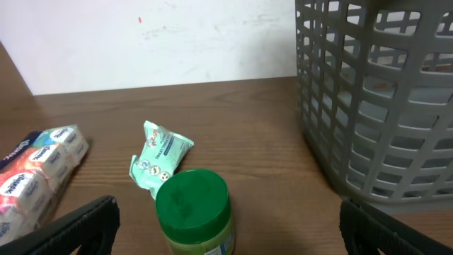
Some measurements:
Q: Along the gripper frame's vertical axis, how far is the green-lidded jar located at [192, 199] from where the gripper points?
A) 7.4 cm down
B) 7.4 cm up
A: A
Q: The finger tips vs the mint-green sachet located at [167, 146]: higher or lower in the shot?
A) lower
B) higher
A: A
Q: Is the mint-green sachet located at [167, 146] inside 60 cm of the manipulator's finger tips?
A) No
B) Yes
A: B
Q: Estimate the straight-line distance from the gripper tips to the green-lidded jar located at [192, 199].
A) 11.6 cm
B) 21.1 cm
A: A
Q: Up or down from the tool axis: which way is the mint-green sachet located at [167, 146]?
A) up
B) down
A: B
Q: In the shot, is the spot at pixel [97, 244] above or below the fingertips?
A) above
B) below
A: B
